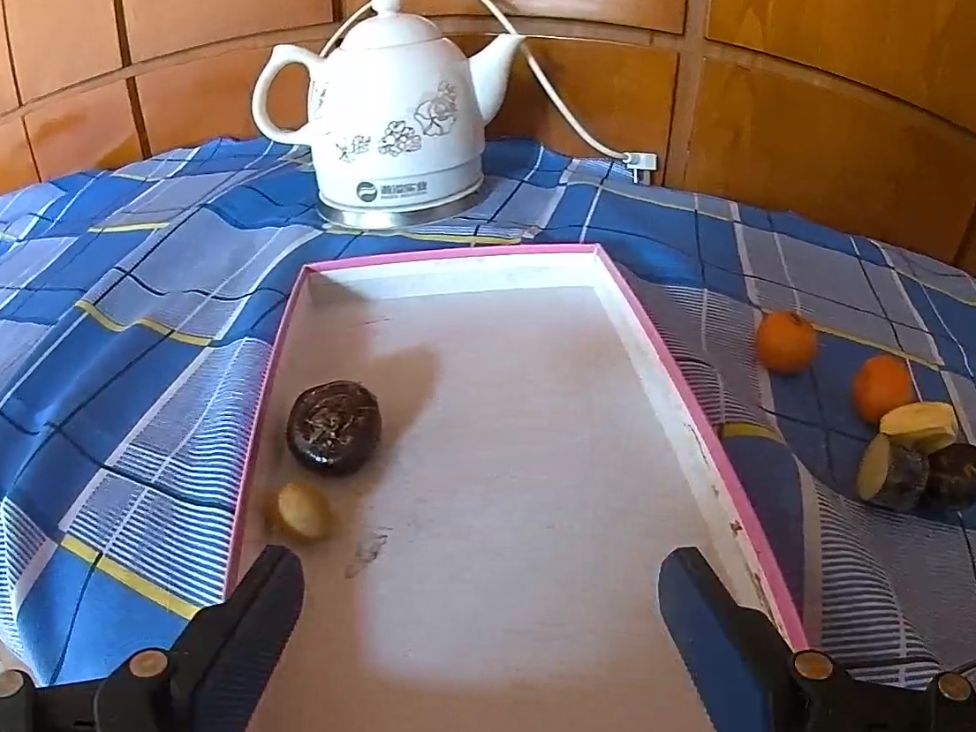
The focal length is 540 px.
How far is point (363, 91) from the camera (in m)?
0.356
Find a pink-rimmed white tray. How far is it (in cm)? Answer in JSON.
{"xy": [482, 678], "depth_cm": 16.9}
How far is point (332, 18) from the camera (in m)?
0.494
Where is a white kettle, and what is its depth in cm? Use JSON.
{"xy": [398, 109], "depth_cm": 36.2}
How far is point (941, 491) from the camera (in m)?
0.203
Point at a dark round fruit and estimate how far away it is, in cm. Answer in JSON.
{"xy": [335, 419], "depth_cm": 22.6}
